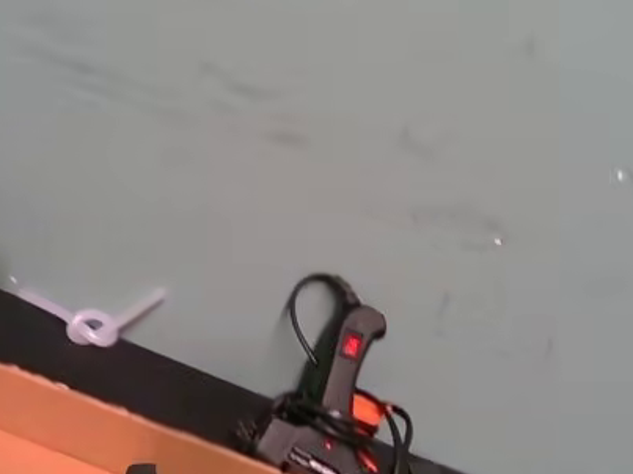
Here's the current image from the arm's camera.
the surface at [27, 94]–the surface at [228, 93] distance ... 12 cm
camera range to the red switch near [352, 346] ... 32 cm
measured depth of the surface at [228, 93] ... 32 cm
